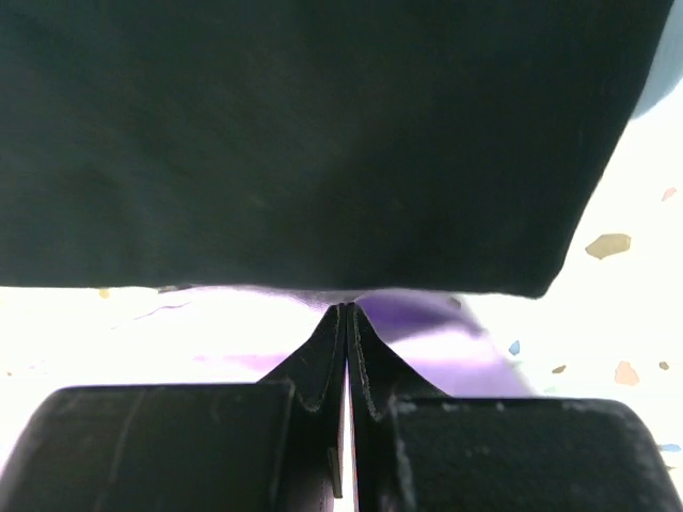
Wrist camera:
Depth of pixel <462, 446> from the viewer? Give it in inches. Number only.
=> 1.2
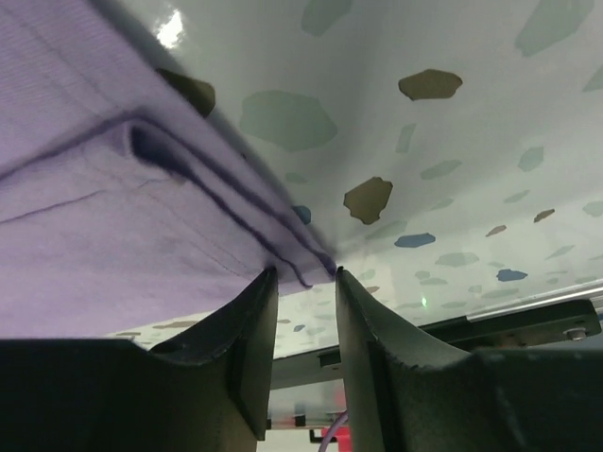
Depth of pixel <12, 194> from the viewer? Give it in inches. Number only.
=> 3.9
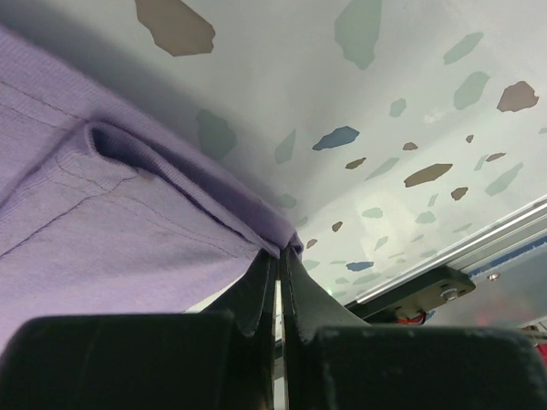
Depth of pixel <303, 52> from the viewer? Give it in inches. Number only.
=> 3.6
